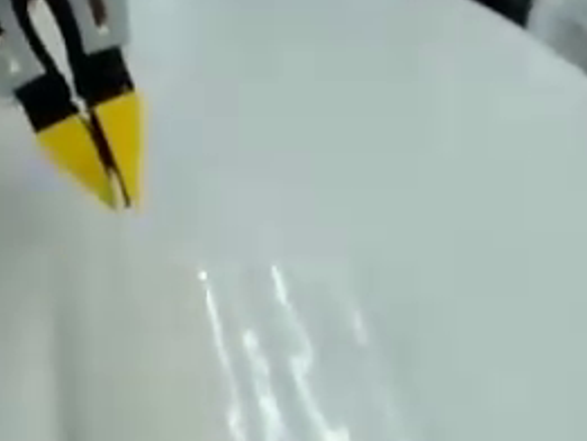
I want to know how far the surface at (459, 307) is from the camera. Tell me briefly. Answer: That's 29.7 cm.
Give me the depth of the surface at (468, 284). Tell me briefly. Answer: Roughly 31.4 cm.
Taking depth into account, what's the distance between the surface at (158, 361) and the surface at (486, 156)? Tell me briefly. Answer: approx 39.6 cm
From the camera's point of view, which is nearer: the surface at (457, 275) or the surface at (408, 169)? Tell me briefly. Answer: It looks like the surface at (457, 275) is nearer.
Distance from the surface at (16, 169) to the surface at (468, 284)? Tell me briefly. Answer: Estimated: 33.8 cm.
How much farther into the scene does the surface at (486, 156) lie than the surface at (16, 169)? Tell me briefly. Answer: My estimate is 16.1 cm.
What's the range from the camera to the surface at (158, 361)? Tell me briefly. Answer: Estimated at 22.2 cm.
